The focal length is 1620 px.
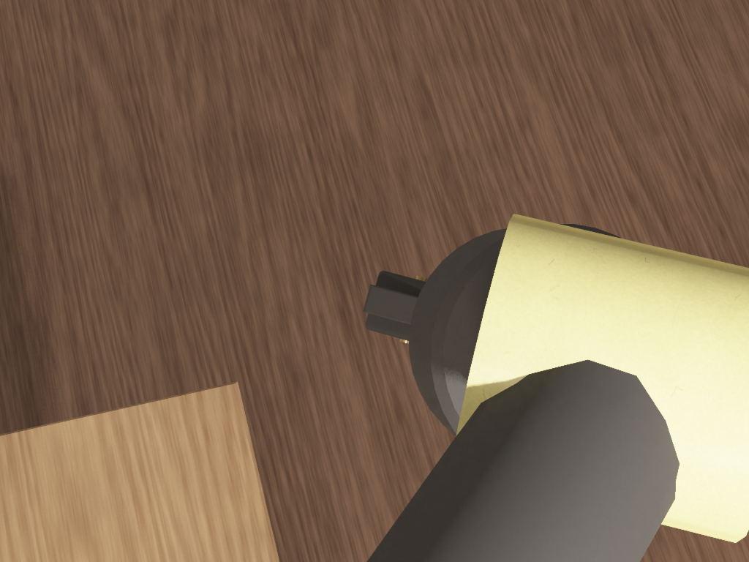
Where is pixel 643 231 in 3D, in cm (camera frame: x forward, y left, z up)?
(203.6, -33.7, 6.2)

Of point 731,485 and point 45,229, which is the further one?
point 45,229

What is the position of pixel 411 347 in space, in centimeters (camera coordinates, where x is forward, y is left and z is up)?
(48.6, -1.1, -2.0)

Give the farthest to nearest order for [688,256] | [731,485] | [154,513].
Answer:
[154,513], [688,256], [731,485]

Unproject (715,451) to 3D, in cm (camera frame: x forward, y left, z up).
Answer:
(33.2, -7.0, -3.5)

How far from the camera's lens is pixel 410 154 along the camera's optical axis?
2088 millimetres

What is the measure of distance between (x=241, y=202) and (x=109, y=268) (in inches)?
7.30

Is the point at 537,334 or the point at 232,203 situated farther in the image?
the point at 232,203

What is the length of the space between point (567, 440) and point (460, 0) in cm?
193.4

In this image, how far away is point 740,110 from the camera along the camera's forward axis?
2125 mm

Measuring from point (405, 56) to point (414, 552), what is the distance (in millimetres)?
1893

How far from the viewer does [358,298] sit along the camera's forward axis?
198.8 centimetres

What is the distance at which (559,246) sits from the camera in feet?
1.14

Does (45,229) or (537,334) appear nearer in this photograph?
(537,334)

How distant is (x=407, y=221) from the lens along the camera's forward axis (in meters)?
2.04

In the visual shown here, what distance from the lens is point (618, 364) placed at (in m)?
0.33

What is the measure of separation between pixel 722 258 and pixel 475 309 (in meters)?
1.64

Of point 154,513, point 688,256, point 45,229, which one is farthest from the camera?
point 45,229

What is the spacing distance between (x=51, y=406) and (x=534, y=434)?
1654 millimetres

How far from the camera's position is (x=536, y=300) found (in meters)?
0.34

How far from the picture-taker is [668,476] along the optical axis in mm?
331

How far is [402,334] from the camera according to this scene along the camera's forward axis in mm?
569

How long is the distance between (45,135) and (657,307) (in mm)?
1835
